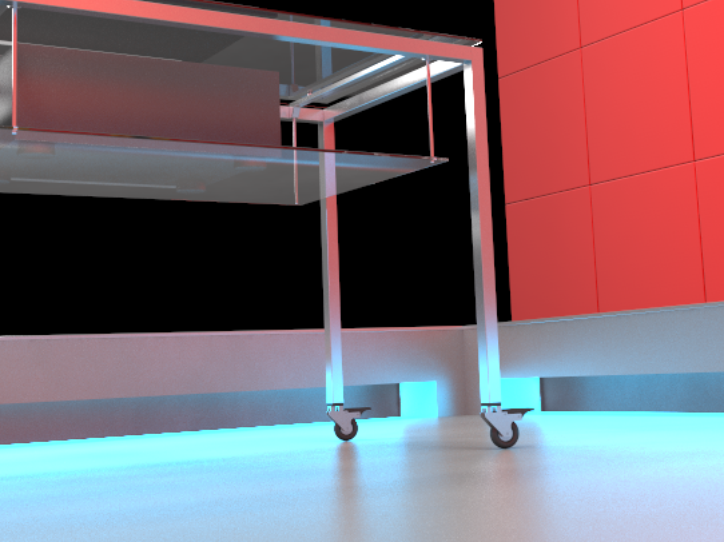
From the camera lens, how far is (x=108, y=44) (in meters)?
1.95

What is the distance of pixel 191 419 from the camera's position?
319cm

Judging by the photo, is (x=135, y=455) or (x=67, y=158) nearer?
(x=67, y=158)

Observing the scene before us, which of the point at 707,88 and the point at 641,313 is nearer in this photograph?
the point at 641,313

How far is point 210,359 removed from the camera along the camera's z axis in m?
3.02

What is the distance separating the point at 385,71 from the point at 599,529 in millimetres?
1352

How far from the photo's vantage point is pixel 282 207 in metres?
4.06

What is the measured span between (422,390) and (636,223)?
1.03 m

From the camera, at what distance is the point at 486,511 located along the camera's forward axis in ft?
3.68

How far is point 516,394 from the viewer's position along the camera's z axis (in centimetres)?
337

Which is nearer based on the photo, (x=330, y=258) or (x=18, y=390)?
(x=330, y=258)

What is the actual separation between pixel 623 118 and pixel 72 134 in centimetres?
270

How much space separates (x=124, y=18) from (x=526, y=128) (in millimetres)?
2917

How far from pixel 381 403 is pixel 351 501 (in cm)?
222

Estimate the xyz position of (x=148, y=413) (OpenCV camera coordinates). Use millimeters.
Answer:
(-550, 366, 3136)

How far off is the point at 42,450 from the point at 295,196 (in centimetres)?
82

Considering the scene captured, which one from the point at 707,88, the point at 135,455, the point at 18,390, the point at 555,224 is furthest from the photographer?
the point at 555,224

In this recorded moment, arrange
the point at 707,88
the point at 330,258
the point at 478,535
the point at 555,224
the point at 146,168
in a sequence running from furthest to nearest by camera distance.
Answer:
1. the point at 555,224
2. the point at 707,88
3. the point at 330,258
4. the point at 146,168
5. the point at 478,535

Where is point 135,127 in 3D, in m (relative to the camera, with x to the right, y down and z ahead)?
(-0.35, -0.22, 1.84)

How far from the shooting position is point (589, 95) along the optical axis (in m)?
4.13

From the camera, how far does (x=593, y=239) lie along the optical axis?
13.5 ft

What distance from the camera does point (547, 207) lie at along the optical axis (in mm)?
4335

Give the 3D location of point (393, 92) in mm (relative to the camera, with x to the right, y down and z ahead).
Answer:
(59, -334, 2204)
